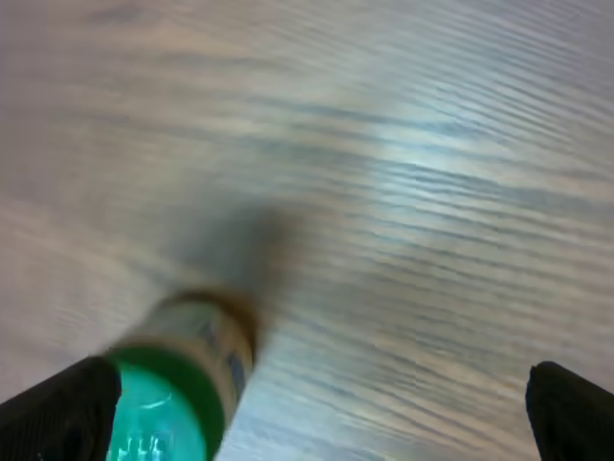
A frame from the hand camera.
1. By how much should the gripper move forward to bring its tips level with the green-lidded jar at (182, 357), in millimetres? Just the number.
54
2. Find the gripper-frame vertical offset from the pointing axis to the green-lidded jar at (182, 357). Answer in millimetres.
down 42
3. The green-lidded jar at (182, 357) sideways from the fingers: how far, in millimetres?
left 58
